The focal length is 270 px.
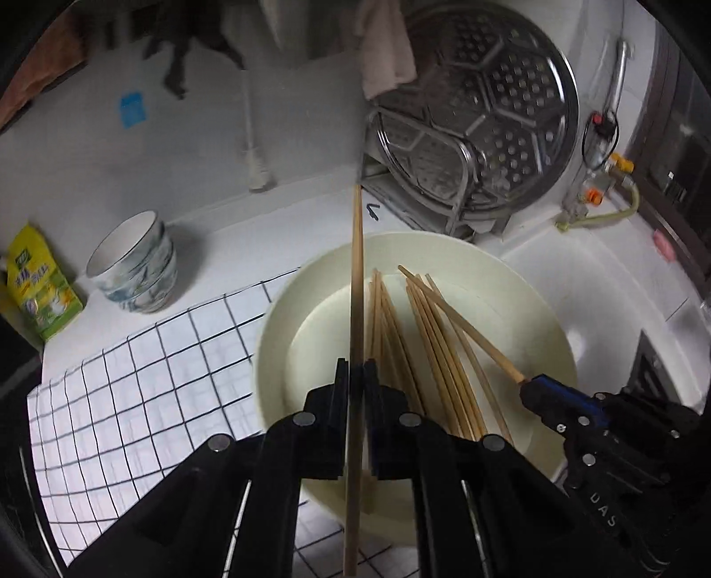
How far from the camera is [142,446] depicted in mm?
187

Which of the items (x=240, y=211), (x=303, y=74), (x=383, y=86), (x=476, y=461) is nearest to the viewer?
(x=476, y=461)

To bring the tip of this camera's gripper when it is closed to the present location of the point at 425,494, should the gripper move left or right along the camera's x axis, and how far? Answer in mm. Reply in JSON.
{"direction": "right", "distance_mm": 17}

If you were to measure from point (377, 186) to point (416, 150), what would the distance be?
11.9cm

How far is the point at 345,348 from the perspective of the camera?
0.848 ft

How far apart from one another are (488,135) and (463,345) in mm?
242

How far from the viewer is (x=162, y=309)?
0.290m

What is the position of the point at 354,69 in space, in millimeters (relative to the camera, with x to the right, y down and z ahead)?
(-1, -350, 307)

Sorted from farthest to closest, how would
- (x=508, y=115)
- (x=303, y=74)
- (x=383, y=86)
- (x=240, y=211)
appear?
1. (x=240, y=211)
2. (x=303, y=74)
3. (x=383, y=86)
4. (x=508, y=115)

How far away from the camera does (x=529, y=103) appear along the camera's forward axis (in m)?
0.186

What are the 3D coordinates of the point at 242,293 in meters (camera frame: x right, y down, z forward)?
(-0.125, -0.005, 0.286)

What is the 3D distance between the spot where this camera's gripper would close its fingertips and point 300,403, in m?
0.117

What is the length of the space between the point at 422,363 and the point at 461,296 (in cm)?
10.3

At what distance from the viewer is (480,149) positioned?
0.869 ft

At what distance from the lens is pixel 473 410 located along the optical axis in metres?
0.223

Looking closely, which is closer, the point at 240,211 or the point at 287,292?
the point at 287,292

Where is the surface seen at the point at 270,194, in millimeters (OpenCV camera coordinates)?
(-135, -167, 402)

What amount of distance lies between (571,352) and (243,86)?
0.487m

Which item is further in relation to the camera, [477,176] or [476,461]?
[477,176]

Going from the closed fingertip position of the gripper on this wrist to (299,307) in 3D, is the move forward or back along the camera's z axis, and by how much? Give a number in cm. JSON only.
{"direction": "forward", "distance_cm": 12.3}

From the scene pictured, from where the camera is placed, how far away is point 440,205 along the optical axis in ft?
1.130

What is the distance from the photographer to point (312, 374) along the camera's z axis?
0.786 feet

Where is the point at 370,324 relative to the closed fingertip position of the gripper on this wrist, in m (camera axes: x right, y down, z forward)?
(0.016, -0.009, 0.141)

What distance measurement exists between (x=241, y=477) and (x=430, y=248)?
0.921 feet

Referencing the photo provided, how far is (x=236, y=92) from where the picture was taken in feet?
0.836

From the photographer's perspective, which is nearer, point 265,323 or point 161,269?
point 265,323

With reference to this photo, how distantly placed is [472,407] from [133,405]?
1.171 ft
